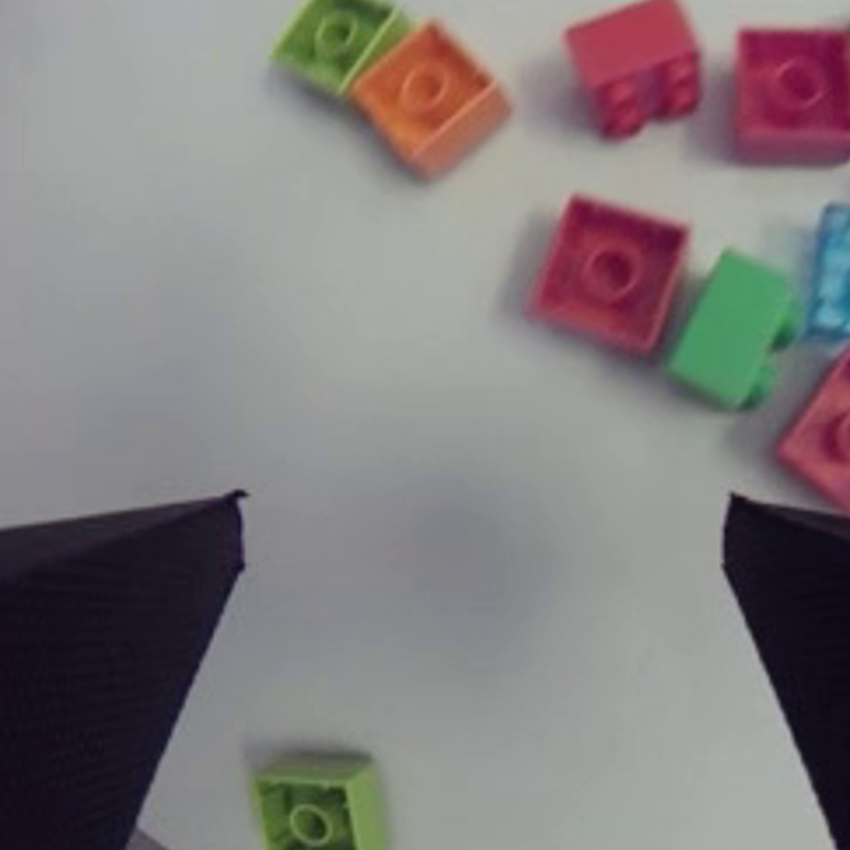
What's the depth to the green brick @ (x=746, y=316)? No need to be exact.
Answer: 17 cm
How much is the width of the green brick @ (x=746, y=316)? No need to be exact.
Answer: 2 cm
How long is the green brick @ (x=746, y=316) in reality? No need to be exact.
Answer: 3 cm
